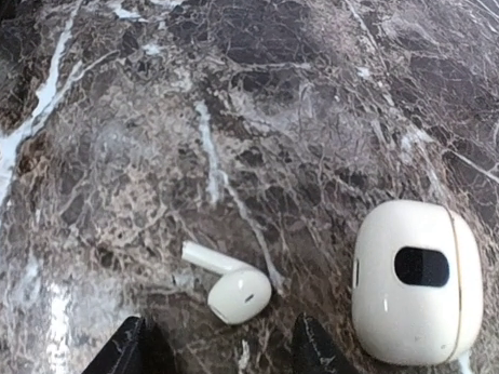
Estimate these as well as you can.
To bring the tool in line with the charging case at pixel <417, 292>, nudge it right.
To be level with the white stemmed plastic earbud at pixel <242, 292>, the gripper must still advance 0.7 cm.
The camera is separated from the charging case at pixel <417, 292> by 8.7 cm.
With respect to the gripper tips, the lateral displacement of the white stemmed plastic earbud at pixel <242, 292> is 0.6 cm right.
